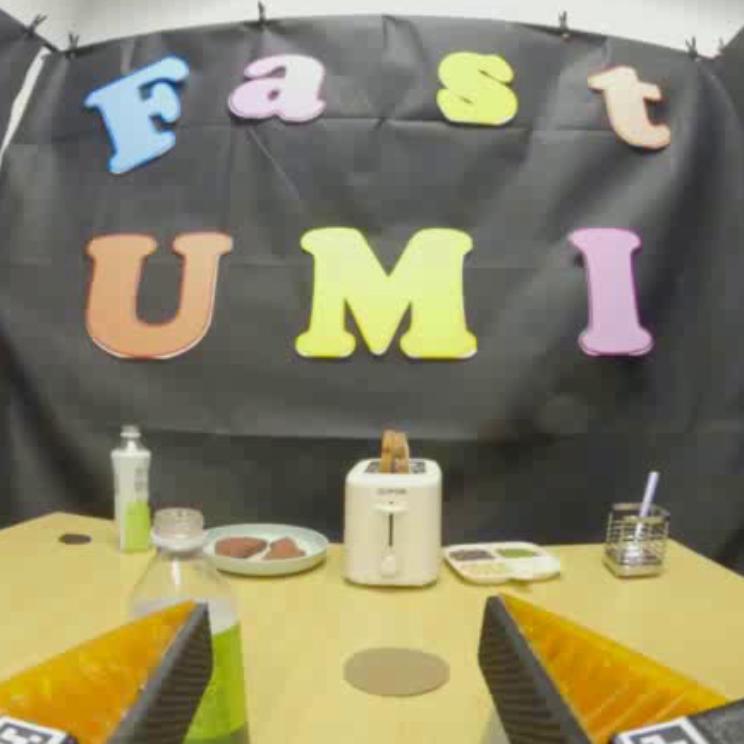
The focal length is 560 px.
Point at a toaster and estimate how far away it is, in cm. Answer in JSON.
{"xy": [392, 521], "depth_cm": 66.1}
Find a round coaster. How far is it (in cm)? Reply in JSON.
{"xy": [396, 670], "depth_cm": 41.5}
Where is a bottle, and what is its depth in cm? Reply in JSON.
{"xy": [224, 691], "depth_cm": 24.3}
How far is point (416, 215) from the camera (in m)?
1.008
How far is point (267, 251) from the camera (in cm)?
101.5
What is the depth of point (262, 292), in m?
1.007
